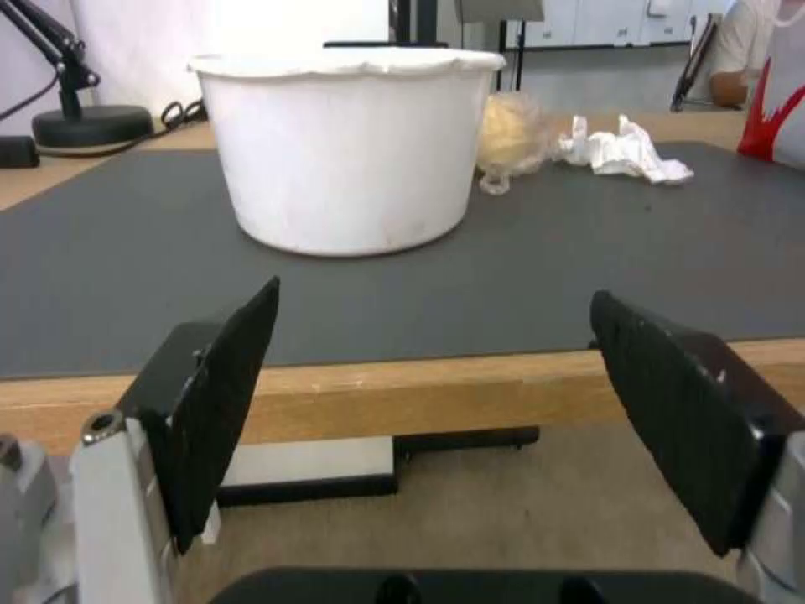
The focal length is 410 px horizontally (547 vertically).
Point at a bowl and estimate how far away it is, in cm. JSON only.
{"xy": [353, 151], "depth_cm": 23.1}
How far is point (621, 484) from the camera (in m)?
1.18
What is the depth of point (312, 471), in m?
1.17
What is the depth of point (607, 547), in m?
1.03
